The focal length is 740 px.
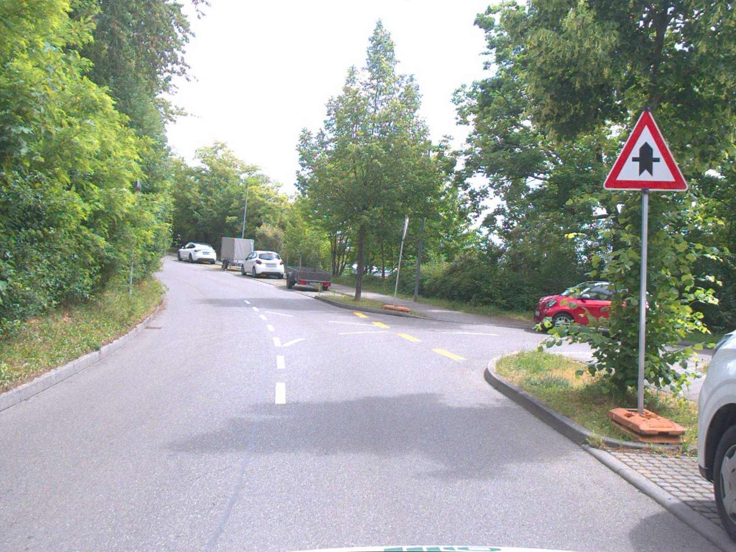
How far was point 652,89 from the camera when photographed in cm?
869

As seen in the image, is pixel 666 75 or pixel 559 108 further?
pixel 559 108

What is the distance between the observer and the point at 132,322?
601 inches

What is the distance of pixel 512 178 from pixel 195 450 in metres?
23.6

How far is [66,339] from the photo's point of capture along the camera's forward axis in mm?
11017

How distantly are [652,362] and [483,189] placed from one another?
855 inches

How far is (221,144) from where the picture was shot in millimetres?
69490

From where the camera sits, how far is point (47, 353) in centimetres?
976

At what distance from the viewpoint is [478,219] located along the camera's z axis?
29.3m

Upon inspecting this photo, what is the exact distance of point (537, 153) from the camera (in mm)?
24473

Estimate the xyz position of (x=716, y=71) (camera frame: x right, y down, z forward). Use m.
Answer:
(3.59, -2.01, 7.48)

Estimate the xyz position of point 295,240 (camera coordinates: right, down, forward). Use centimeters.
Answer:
(-543, -254, 5610)

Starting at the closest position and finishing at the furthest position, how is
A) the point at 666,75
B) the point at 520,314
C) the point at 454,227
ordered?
1. the point at 666,75
2. the point at 520,314
3. the point at 454,227

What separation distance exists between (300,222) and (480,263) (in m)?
27.5

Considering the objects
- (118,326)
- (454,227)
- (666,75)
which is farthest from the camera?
(454,227)

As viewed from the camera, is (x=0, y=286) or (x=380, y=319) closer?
(x=0, y=286)

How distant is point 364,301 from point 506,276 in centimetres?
529

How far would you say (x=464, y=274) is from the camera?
2760cm

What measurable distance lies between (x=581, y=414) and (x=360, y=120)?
19620 millimetres

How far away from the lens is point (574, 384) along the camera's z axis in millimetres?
9647

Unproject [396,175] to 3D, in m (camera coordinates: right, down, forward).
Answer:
(1.01, -3.39, 26.13)

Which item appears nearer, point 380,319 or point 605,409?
point 605,409

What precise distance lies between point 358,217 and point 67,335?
57.3ft
